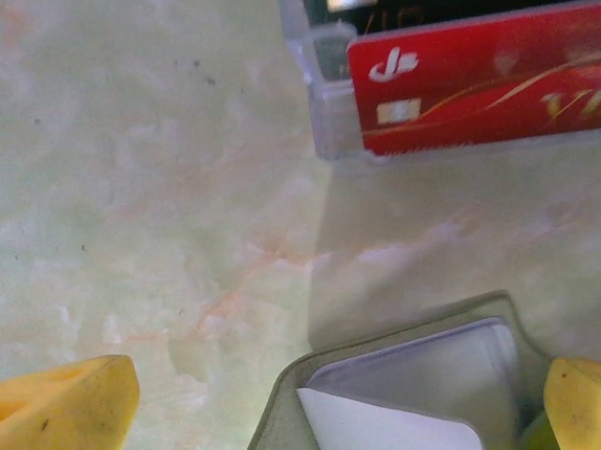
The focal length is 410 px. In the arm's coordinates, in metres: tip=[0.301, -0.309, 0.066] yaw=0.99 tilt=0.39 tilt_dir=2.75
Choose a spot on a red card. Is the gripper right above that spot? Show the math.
Red card: at (576, 66)
Going straight down, the gripper lands at: (352, 290)
Gap right in the picture ≈ 0.053 m
Gap up in the picture ≈ 0.066 m
Picture right, in the arm's axes = (cos(yaw), sin(yaw)) = (cos(0.99), sin(0.99)) = (0.549, 0.836)
Picture up, in the arm's axes = (-sin(yaw), cos(yaw)) = (-0.836, 0.549)
Move = gap right * picture right + gap up * picture up = 0.053 * (0.549, 0.836) + 0.066 * (-0.836, 0.549) = (-0.026, 0.081) m
Target = tip + move = (0.301, -0.309) + (-0.026, 0.081) = (0.275, -0.228) m
Distance to move = sqrt((-0.026)^2 + 0.081^2) = 0.085 m
Lined up (within 0.02 m)? 0.085 >= 0.02, so no
